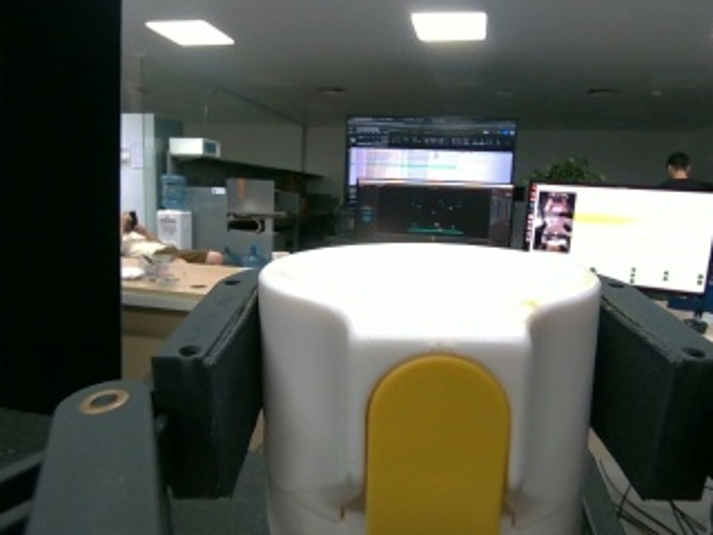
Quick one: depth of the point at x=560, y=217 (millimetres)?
1726 mm
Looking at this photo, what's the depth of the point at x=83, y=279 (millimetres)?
1184 mm
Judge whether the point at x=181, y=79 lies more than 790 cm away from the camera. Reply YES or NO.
NO
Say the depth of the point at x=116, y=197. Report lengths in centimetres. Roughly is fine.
119 cm
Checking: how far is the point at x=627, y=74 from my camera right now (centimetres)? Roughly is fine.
401 cm
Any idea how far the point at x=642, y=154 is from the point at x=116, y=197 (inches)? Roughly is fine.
232 in
